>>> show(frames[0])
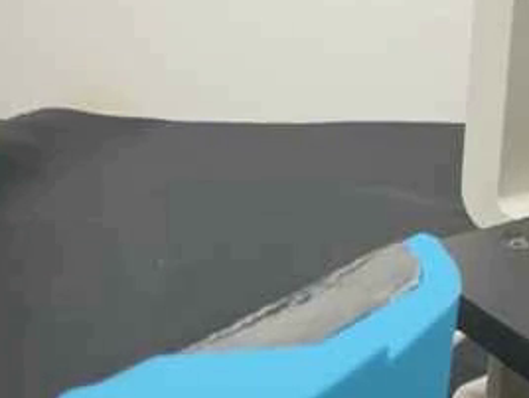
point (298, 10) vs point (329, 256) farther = point (298, 10)
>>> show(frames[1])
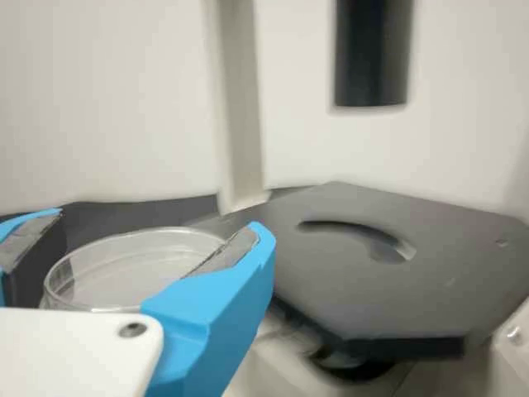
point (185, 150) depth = 0.81m
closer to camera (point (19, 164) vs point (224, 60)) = point (224, 60)
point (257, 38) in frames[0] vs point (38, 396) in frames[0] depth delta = 0.37m
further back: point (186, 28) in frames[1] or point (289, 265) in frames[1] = point (186, 28) in frames[1]
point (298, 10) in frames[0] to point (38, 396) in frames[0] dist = 0.48m
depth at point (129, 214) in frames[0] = 0.63m
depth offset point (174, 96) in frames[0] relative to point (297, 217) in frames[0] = 0.24m
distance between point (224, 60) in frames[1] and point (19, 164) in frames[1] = 0.73m
